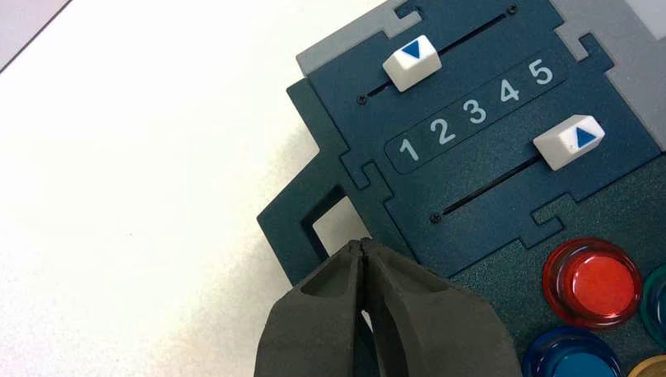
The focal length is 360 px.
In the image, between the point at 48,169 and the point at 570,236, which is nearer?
the point at 570,236

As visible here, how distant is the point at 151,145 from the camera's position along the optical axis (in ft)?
0.786

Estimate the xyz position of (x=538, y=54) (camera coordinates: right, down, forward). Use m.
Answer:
(0.083, -0.054, 0.142)

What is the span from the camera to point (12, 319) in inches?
9.29

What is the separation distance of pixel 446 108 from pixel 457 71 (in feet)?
0.054

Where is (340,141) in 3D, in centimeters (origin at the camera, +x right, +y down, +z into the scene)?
(0.3, -1.9, 14.7)

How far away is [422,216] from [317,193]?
0.043m

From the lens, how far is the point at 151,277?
0.228 metres

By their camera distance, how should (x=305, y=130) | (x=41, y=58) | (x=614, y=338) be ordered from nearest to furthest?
(x=614, y=338) < (x=305, y=130) < (x=41, y=58)

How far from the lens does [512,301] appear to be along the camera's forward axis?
132mm

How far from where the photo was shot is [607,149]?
13.5 centimetres

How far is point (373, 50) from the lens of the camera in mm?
150

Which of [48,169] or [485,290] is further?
[48,169]

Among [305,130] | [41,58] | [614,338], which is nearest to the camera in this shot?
[614,338]

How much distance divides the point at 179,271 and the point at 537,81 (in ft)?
0.725

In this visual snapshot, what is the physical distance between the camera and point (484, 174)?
13.9 centimetres

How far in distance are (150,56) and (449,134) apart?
0.707 feet

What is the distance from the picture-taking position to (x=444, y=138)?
14.2cm

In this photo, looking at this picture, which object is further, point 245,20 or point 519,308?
point 245,20

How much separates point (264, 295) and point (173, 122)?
0.130 meters

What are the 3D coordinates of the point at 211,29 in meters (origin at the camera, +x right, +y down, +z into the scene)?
(-0.084, -0.110, 0.248)

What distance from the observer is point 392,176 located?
143 mm

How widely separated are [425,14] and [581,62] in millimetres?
65
